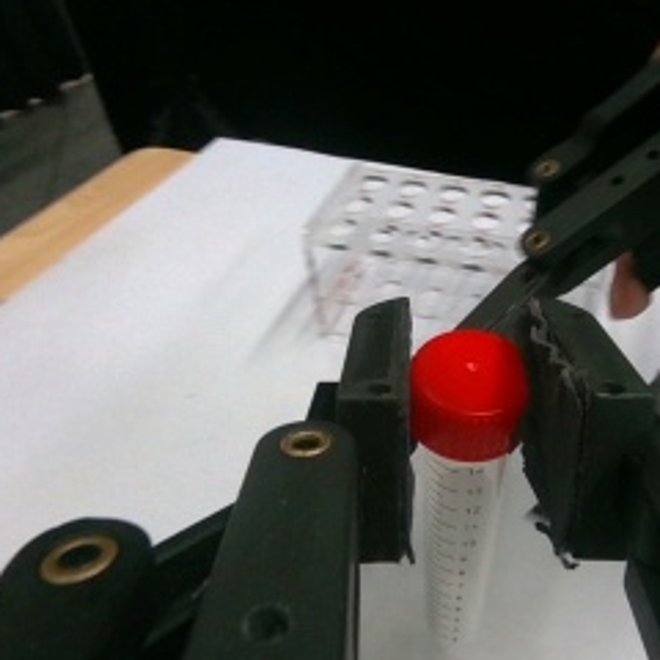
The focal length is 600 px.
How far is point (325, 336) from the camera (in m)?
0.355
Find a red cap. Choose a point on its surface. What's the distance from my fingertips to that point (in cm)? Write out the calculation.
Where the fingertips would meet: at (467, 365), depth ~ 11.2 cm
Red cap: at (471, 391), depth ~ 8.7 cm
Ahead = object depth - fingertip depth = 8.7 - 11.2 = -2.5 cm
Right of the fingertips ~ -0.2 cm
Down from the fingertips ~ 0.2 cm
Straight-line distance = sqrt(ahead**2 + right**2 + down**2) = sqrt((-2.5)**2 + (-0.2)**2 + 0.2**2) = 2.5 cm
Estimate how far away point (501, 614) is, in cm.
23.5
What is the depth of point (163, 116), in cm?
135.5
